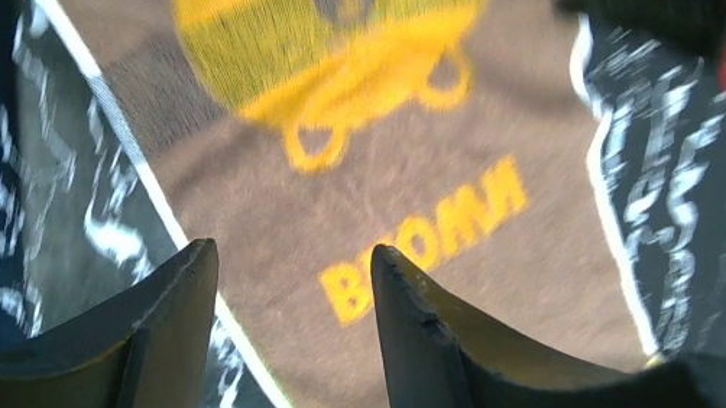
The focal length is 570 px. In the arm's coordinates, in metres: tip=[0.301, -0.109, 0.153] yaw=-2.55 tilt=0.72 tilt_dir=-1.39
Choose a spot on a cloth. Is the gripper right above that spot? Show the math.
Cloth: pixel (336, 73)
Going straight down, the gripper lands at: (199, 162)
Error right in the picture ≈ 0.071 m
Error up in the picture ≈ 0.044 m
Picture right, in the arm's axes = (cos(yaw), sin(yaw)) = (cos(-2.55), sin(-2.55)) = (-0.830, -0.558)
Picture up, in the arm's axes = (-sin(yaw), cos(yaw)) = (0.558, -0.830)
Move = error right × picture right + error up × picture up = 0.071 × (-0.830, -0.558) + 0.044 × (0.558, -0.830) = (-0.034, -0.076) m
New position = tip + move = (0.301, -0.109) + (-0.034, -0.076) = (0.267, -0.185) m
Distance to move = √((-0.034)² + (-0.076)²) = 0.083 m
Lined up (within 0.02 m)? 0.083 ≥ 0.02, so no
